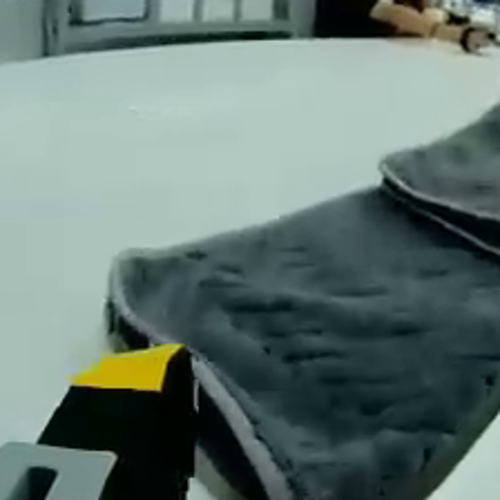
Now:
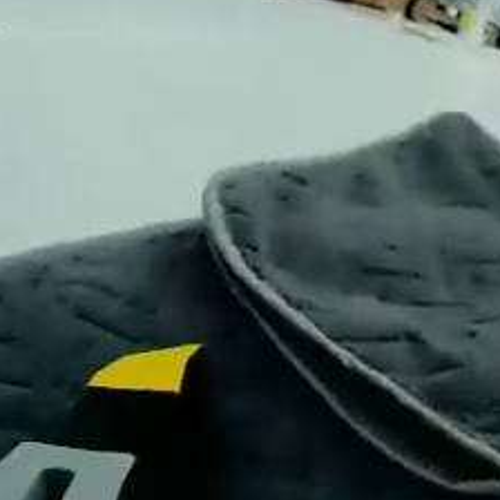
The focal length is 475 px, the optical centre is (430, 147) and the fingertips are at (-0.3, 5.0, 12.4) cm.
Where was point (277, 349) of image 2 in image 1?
[444, 225]
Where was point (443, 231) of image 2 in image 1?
out of view
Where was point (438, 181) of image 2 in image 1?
out of view
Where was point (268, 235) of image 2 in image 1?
[421, 181]
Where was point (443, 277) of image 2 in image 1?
out of view
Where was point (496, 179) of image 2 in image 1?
out of view
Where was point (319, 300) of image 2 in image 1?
[457, 202]
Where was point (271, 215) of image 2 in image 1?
[418, 172]
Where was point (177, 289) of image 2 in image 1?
[379, 214]
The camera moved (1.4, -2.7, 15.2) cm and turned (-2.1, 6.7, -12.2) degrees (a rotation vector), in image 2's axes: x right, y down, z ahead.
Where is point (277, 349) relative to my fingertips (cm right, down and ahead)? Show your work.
Match in image 1: (444, 225)
Lens distortion: too large to triangulate
Estimated depth ≈ 13.9 cm
Right of the camera ≈ -5.0 cm
Down from the camera ≈ 6.6 cm
Offset = (right, down, depth) - fingertips = (-5.0, 6.6, 13.9) - (-0.3, 5.0, 12.4) = (-4.7, 1.6, 1.5) cm
Would closing now pinch that exact spot? maybe
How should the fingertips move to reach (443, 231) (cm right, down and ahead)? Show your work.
Match in image 1: out of view, so can't triangulate
Estimated depth ≈ 22.3 cm
Right of the camera = (x - centre x) × depth / focal length = (443 - 430) × 22.3 / 475 = 0.6 cm
Down from the camera = (y - centre y) × depth / focal length = (231 - 147) × 22.3 / 475 = 3.9 cm
Offset = (right, down, depth) - fingertips = (0.6, 3.9, 22.3) - (-0.3, 5.0, 12.4) = (0.9, -1.1, 9.9) cm
Would closing now pinch that exact spot? no
